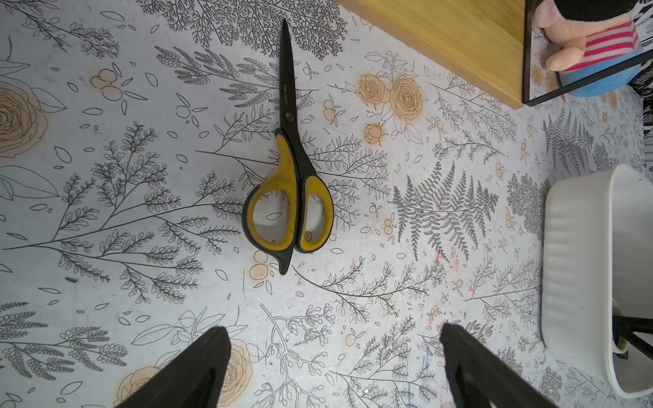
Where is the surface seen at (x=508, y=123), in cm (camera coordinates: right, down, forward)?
(22.9, -9.8, 29.5)

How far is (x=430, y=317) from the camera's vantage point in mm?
224

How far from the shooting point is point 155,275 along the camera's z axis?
0.459 ft

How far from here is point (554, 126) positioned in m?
0.343

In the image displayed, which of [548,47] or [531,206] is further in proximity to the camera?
[548,47]

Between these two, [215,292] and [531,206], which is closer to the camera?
[215,292]

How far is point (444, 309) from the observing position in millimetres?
232

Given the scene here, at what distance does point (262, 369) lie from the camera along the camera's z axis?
0.529 feet

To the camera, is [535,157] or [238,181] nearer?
[238,181]

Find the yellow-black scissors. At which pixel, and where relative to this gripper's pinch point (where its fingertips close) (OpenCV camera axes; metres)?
(288, 155), offset (-0.030, -0.084, 0.071)

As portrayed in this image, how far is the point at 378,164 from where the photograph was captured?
209mm

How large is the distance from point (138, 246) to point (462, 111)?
1.038 ft

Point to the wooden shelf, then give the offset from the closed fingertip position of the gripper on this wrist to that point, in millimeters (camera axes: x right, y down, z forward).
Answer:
(459,42), offset (140, -215, 154)

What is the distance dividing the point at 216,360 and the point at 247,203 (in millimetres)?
84

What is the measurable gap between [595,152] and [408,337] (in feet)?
1.543

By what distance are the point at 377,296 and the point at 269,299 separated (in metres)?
0.094

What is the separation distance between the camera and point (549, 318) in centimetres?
28.8

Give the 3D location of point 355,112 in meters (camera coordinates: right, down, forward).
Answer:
(0.022, -0.076, 0.203)

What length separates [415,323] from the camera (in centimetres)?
21.7
